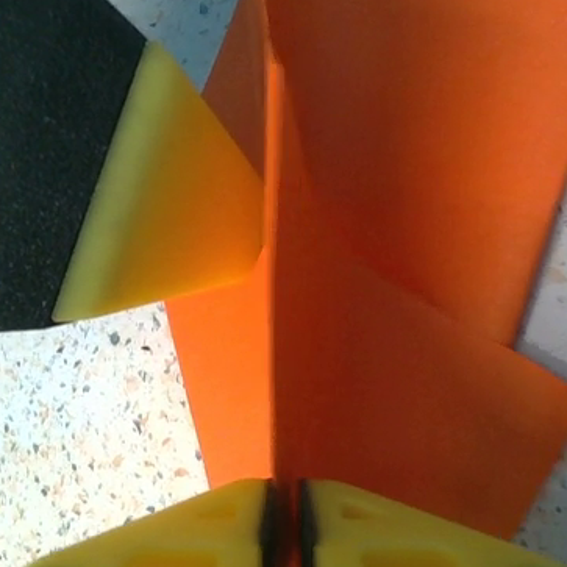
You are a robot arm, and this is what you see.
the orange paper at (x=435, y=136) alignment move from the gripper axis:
0.03 m right / 0.05 m up
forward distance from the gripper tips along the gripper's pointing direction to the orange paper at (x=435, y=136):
0.04 m
